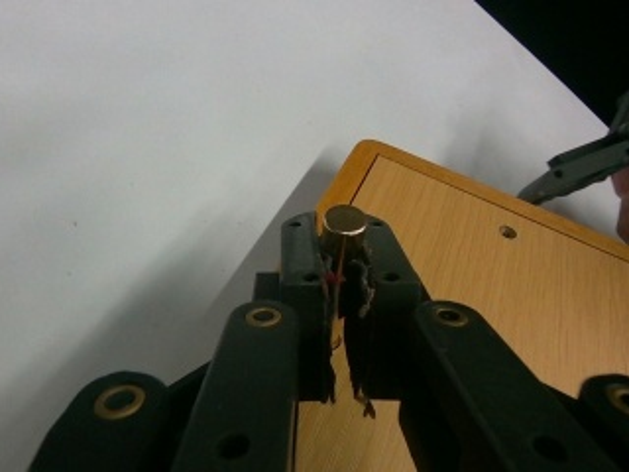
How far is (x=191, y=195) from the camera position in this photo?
13.5 centimetres

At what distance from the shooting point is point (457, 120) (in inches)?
9.77

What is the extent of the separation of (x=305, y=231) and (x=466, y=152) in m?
0.176

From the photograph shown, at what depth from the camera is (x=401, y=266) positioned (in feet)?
0.251

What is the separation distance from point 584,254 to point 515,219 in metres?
0.026

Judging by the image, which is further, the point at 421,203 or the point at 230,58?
the point at 230,58

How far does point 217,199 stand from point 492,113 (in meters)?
0.210

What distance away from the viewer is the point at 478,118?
10.33 inches

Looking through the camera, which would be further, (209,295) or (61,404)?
(209,295)

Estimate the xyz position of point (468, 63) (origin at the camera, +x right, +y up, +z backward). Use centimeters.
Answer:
(10.3, 11.6, -29.2)

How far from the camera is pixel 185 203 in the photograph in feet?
0.433

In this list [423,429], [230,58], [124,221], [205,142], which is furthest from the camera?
[230,58]

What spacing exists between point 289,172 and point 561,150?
234 millimetres

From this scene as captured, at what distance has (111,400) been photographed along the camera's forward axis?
5.3 centimetres

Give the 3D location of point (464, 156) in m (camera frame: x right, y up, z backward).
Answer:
(0.081, 0.043, -0.234)

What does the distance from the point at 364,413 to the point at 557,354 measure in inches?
2.36

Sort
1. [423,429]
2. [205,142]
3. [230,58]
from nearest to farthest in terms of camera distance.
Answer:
[423,429] → [205,142] → [230,58]

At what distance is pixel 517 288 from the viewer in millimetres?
134

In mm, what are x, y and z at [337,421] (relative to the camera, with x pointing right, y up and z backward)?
(5, -40, -91)

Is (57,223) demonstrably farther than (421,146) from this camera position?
No

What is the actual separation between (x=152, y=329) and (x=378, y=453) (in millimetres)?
63

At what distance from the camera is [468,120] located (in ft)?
0.839

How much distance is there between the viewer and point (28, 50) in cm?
12.7
